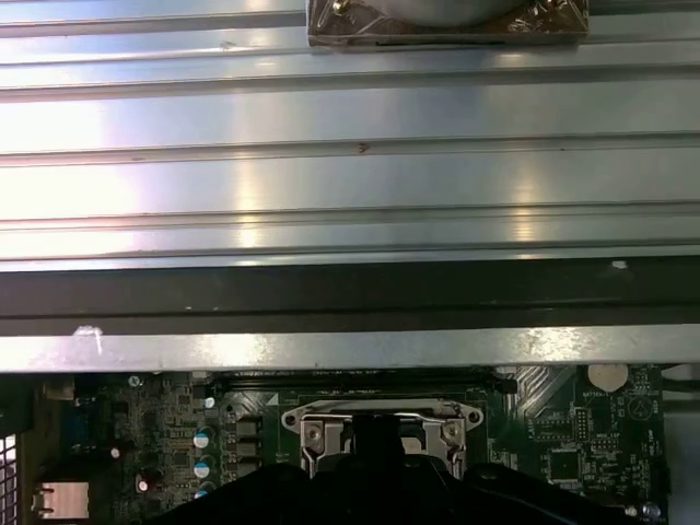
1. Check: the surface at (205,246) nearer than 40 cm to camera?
Yes.
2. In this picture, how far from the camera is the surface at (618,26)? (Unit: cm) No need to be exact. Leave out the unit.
25
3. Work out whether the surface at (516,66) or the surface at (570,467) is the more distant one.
surface at (516,66)
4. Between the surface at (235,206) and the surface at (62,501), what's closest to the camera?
surface at (62,501)
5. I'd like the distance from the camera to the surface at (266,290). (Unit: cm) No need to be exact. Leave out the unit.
8
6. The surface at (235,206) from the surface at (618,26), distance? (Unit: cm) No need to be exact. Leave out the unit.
25
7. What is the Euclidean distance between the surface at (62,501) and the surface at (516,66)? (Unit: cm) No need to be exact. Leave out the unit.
33
